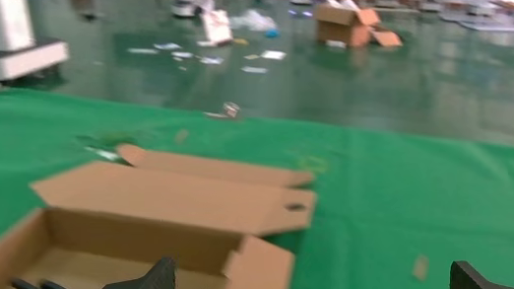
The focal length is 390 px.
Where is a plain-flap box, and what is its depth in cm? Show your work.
Position in the image: (325, 13)
Edge pixels: (314, 12), (379, 19)
Size in the image = √((379 - 314)² + (19 - 12)²) = 65 px
True size ≈ 72.4 cm
Depth = focal length × true size / size in the image = 390 × 72.4 / 65 = 434.4 cm
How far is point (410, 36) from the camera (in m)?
4.520
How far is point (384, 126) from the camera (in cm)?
244.0
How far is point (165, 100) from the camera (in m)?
2.662
